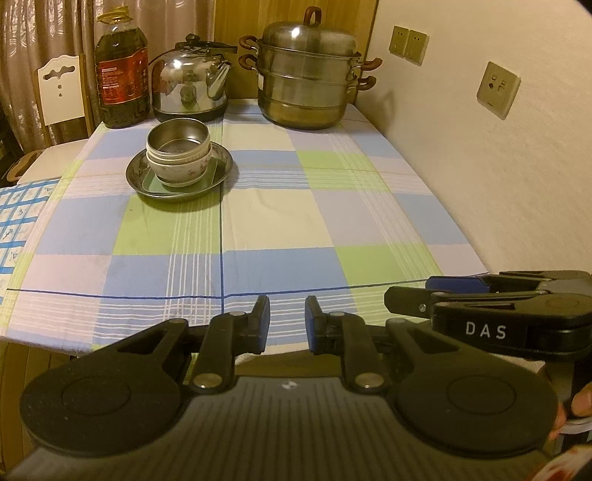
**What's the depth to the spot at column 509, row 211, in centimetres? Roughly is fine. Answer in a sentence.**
The distance between the lens and the spot at column 509, row 211 is 38 centimetres.

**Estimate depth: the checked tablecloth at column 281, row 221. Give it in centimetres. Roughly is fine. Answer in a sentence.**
From the lens, the checked tablecloth at column 281, row 221 is about 46 centimetres away.

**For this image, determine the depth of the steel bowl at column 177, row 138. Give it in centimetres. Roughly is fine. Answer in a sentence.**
Along the camera's viewing axis, the steel bowl at column 177, row 138 is 48 centimetres out.

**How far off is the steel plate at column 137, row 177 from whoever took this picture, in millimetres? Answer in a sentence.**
The distance between the lens and the steel plate at column 137, row 177 is 469 millimetres.

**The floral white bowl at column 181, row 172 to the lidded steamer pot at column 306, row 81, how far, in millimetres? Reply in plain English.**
Straight-line distance, the floral white bowl at column 181, row 172 to the lidded steamer pot at column 306, row 81: 384 millimetres.

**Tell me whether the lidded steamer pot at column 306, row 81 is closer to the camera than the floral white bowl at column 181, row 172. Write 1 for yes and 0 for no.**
0

